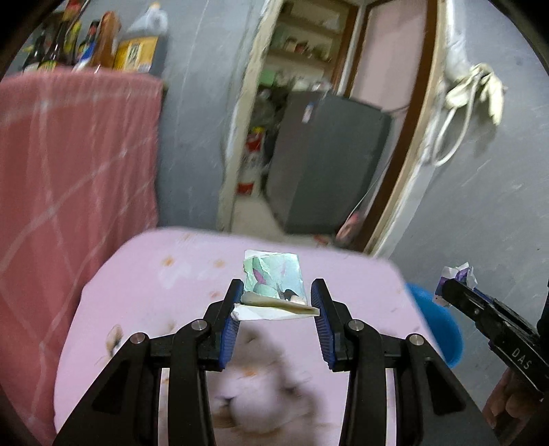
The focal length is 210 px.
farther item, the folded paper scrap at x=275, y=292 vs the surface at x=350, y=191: the surface at x=350, y=191
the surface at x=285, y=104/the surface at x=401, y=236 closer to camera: the surface at x=401, y=236
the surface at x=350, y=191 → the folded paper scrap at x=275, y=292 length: 46.8 inches
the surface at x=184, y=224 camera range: 26.8 inches
